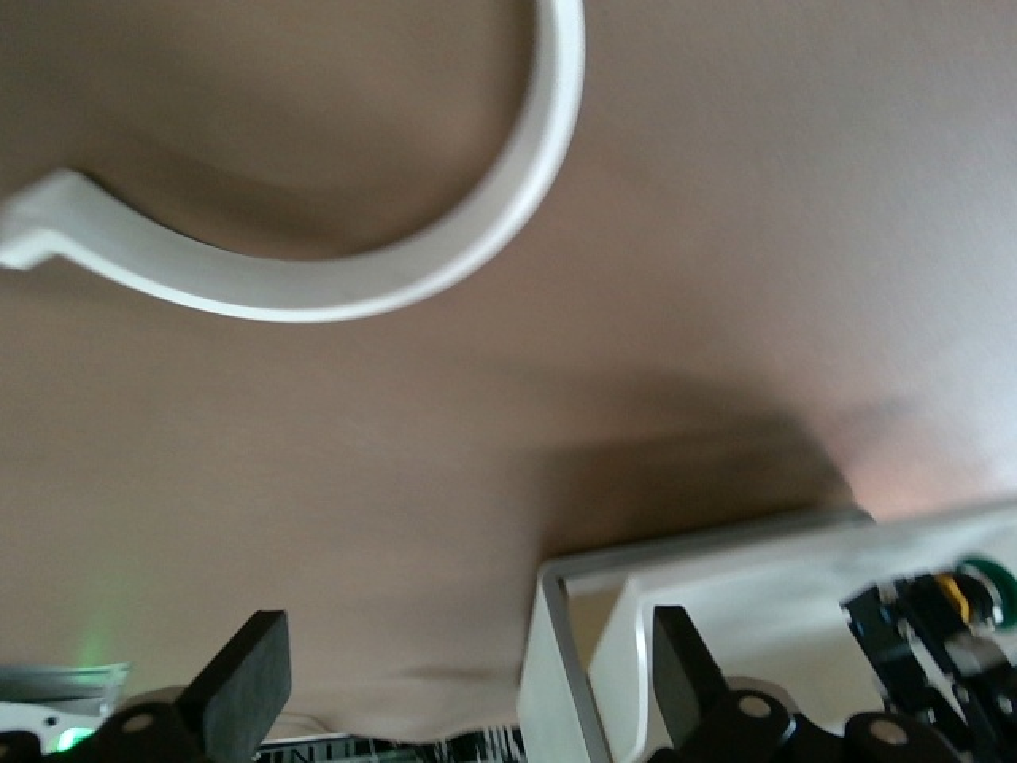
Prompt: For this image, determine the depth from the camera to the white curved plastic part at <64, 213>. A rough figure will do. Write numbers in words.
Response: seventeen centimetres

